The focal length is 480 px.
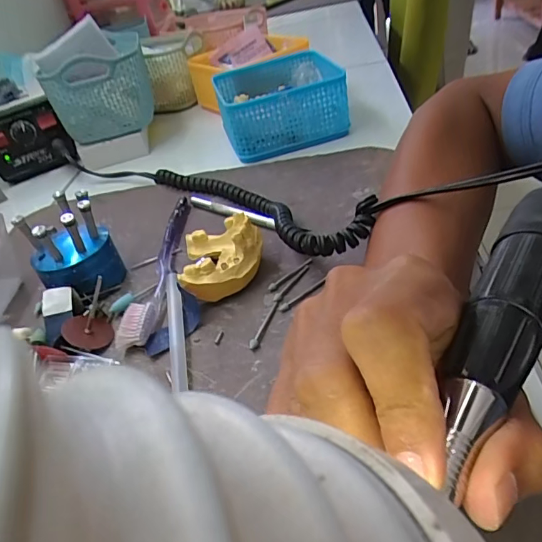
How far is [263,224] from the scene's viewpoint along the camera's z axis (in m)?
0.389

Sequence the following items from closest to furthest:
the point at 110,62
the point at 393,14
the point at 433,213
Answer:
the point at 433,213
the point at 110,62
the point at 393,14

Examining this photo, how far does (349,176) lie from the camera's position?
1.427 ft

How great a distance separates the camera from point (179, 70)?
26.31 inches

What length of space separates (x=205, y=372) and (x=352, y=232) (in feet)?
0.416

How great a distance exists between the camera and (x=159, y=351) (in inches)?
11.78

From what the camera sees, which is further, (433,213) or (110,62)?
(110,62)

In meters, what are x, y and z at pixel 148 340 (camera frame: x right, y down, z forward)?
(-0.079, 0.045, 0.305)

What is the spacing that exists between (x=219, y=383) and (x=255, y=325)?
5.0cm

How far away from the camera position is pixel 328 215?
1.263ft

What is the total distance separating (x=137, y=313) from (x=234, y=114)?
248 mm

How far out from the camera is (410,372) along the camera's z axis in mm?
120

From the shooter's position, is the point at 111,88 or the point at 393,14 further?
the point at 393,14

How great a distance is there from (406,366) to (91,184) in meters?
0.501

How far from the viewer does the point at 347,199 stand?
400 millimetres

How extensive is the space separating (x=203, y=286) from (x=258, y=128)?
0.237 meters

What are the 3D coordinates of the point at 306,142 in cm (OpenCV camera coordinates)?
(3.8, -13.6, 50.5)

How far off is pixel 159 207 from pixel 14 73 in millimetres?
477

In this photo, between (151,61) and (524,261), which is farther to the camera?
(151,61)

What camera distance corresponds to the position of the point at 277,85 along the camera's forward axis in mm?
581

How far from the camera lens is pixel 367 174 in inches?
16.87

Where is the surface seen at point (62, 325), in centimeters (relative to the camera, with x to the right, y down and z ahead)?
(-14.1, 3.7, 32.2)

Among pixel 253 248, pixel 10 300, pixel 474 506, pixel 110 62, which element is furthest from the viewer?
pixel 110 62
